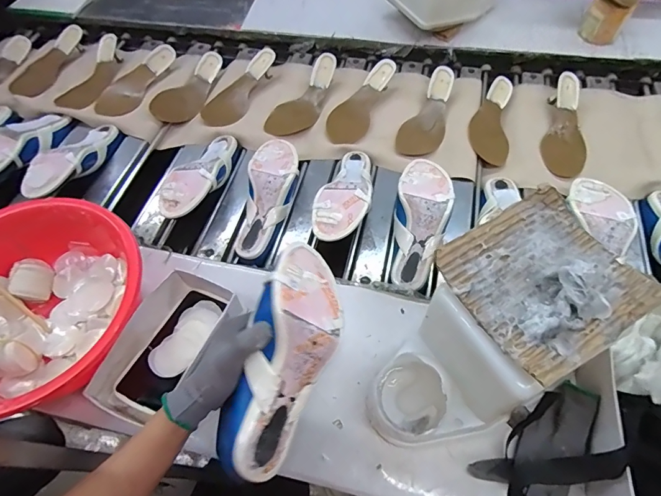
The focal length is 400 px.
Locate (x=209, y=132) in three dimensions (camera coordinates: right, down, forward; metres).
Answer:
(-0.253, -0.241, 0.829)

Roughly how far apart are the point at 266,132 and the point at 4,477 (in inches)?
28.80

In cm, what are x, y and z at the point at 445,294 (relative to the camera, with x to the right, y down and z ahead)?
(11.7, 4.8, 40.4)

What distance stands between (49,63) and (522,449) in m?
1.30

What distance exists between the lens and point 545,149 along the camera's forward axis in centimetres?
75.1

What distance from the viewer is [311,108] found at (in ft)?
2.80

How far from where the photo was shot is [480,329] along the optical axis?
14.68 inches

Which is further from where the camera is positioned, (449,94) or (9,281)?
(449,94)

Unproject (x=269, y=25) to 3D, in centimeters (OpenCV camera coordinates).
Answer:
(-15.2, -55.6, 99.1)

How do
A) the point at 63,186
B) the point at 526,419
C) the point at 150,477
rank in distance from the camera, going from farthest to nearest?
the point at 63,186 > the point at 526,419 > the point at 150,477

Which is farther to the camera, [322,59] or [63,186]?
[322,59]

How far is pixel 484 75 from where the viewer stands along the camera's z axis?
900 millimetres

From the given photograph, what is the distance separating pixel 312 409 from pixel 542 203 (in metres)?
0.36

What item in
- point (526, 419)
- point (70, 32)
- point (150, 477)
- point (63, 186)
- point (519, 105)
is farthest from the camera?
point (70, 32)

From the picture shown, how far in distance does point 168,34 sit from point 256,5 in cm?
25.1

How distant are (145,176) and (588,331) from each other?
79.7cm

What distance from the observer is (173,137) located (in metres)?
0.84

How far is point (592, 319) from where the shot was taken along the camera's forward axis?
0.36 metres

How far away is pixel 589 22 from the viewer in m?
0.86

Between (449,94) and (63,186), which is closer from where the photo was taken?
(63,186)

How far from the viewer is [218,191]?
29.42 inches

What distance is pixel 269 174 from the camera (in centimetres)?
67.2

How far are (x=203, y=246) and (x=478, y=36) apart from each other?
772 millimetres
